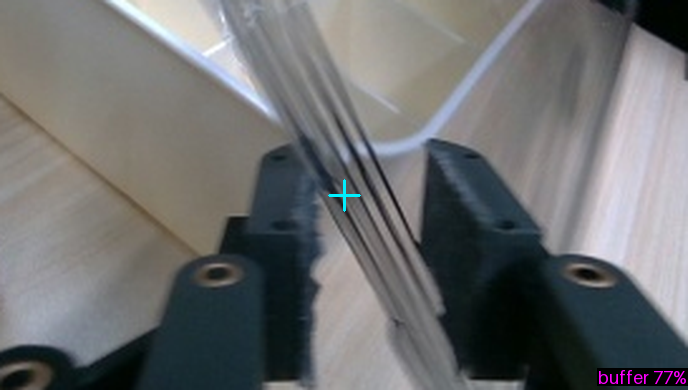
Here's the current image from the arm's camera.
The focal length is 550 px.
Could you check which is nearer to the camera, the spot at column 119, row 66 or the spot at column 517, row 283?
The spot at column 517, row 283
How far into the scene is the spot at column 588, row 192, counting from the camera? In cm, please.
25.4 cm
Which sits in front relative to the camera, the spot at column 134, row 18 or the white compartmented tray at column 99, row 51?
The spot at column 134, row 18
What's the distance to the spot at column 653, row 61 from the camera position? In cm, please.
35.9 cm
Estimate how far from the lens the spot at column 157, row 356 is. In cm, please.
5.7 cm
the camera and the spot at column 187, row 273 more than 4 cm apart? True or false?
True
